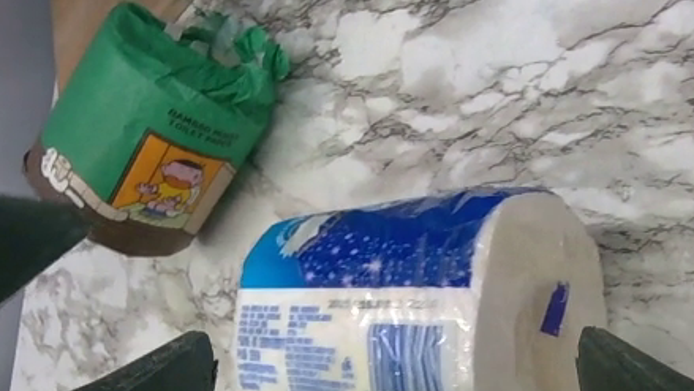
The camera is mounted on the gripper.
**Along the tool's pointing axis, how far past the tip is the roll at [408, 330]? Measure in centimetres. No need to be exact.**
2cm

